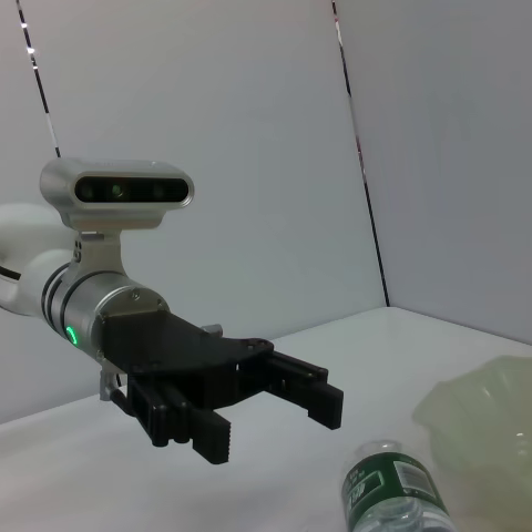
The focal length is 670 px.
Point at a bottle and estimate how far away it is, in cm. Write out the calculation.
Position in the image: (388, 490)
Edges: (341, 486), (435, 486)
Apparent size = 435 - 341 = 94 px
Real size ≈ 5.8 cm
Distance from the camera = focal length * real size / apparent size = 670 * 5.8 / 94 = 41.3 cm
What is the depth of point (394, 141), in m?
0.866
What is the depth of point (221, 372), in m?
0.348
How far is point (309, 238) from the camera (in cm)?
94.8
